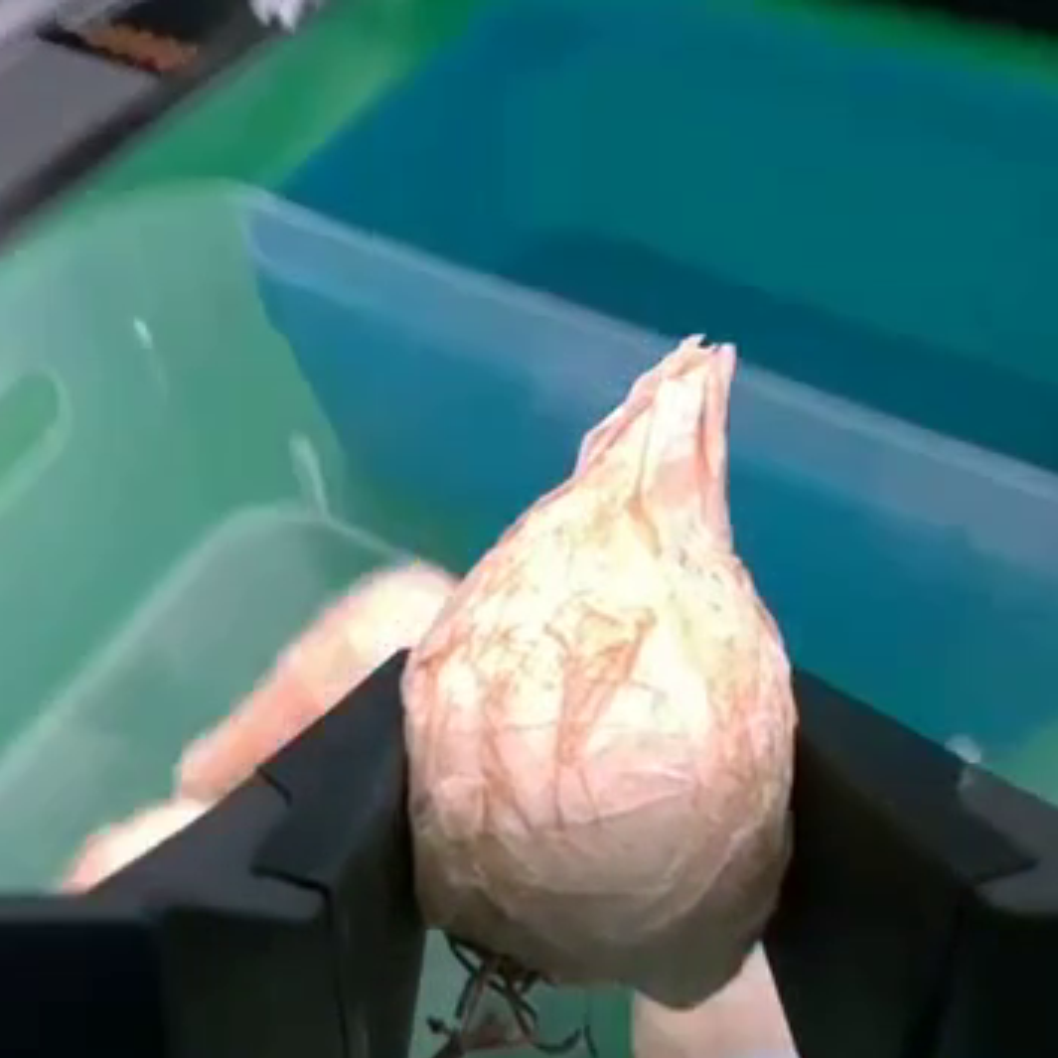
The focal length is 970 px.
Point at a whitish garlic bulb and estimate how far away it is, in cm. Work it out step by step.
Pixel: (597, 683)
Opposite edges: (403, 693), (787, 666)
Span in pixels = √((787 - 403)² + (693 - 666)²) = 385 px
Real span ≈ 3.4 cm
Depth = focal length · real span / span in pixels = 970 · 3.4 / 385 = 8.6 cm
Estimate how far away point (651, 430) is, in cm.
9.5
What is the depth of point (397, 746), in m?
0.080
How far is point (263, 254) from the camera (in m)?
0.193
